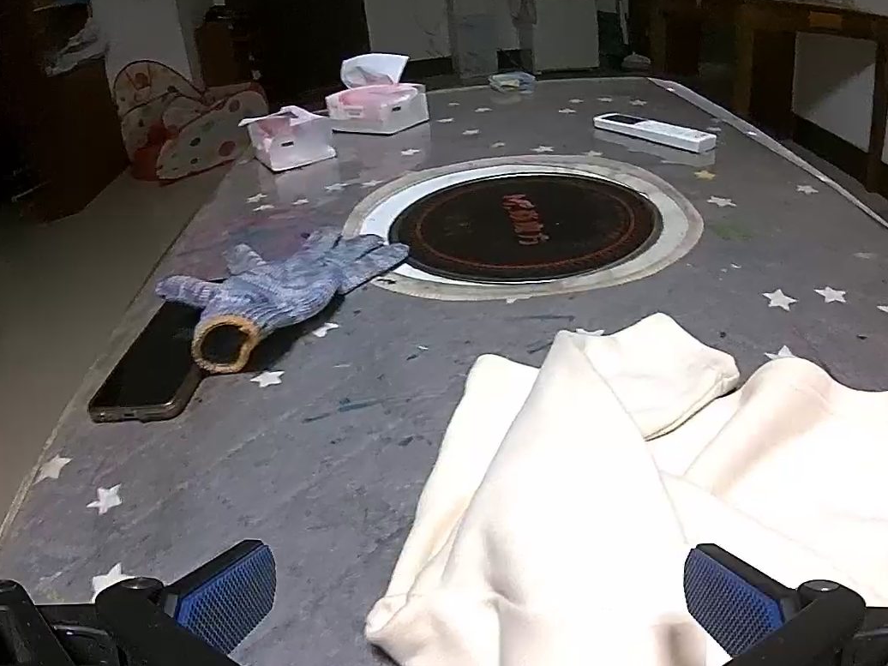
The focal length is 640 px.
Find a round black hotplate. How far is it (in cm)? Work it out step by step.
Position in the image: (531, 225)
Edges: (390, 237), (660, 218)
Apparent span = sqrt((660 - 390)^2 + (237 - 218)^2) = 271 px
Actual span ≈ 23.5 cm
Depth = focal length * actual span / apparent span = 640 * 23.5 / 271 = 55.5 cm
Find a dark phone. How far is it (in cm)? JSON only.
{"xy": [155, 380], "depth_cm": 37.9}
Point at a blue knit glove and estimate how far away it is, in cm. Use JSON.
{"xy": [321, 263], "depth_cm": 47.8}
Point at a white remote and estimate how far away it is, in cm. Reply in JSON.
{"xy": [693, 140], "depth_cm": 64.5}
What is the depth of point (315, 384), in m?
0.373
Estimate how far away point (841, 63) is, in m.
2.184
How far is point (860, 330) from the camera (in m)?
0.368
